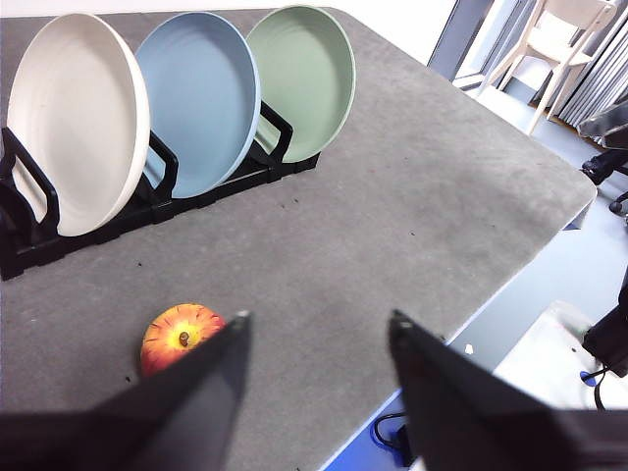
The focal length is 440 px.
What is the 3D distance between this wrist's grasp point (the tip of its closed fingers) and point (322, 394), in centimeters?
30.2

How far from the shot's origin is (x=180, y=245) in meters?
0.482

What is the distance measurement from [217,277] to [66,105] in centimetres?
22.7

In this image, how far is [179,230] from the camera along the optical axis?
1.630 feet

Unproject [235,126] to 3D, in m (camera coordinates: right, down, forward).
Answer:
(-0.091, -0.118, 0.477)

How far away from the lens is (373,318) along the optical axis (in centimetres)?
48.6

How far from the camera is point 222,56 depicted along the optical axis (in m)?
0.490

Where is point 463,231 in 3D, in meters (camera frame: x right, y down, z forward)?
(0.207, -0.007, 0.649)

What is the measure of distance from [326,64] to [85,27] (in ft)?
0.930

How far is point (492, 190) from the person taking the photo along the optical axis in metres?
0.753

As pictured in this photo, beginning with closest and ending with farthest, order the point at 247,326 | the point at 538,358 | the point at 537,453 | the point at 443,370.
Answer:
the point at 537,453 → the point at 443,370 → the point at 247,326 → the point at 538,358

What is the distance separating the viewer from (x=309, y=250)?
53.0cm

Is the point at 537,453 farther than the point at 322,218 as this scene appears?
No

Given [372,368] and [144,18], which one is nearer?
[372,368]

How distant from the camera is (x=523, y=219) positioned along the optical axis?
0.719 metres

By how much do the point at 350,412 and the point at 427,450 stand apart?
323mm

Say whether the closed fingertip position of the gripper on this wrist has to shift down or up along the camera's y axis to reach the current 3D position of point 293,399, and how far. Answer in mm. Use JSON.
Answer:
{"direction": "down", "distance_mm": 119}

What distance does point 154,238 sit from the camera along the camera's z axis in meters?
0.479

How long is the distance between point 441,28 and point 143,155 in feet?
6.446

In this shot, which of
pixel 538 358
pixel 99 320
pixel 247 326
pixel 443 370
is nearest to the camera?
pixel 443 370

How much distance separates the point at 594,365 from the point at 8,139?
2.208ft

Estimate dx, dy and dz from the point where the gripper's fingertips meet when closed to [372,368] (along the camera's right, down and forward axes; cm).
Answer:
(5.1, 10.5, 31.1)

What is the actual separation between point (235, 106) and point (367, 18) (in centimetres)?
111.2

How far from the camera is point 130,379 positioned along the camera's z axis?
0.371 meters

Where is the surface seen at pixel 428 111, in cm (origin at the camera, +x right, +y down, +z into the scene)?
(21.5, -25.1, 89.7)

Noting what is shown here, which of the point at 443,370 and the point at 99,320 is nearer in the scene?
the point at 443,370

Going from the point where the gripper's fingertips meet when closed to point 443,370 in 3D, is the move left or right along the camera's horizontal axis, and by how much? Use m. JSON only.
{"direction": "right", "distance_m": 0.025}
